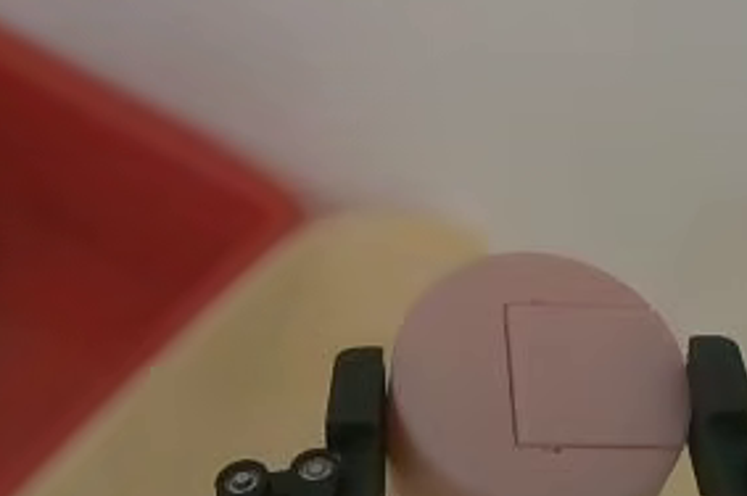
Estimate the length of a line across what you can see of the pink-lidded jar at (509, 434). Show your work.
Real span ≈ 4.4 cm
Opposite edges: (391, 433), (684, 436)
Apparent span = √((684 − 391)² + (436 − 433)²) = 293 px
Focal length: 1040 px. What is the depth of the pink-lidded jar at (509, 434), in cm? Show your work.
Distance = focal length × real span / apparent span = 1040 × 4.4 / 293 = 15.6 cm
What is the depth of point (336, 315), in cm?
33.9
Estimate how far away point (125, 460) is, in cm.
25.9
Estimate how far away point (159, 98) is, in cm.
35.5
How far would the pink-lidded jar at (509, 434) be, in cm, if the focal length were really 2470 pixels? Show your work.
Distance = focal length × real span / apparent span = 2470 × 4.4 / 293 = 37.1 cm
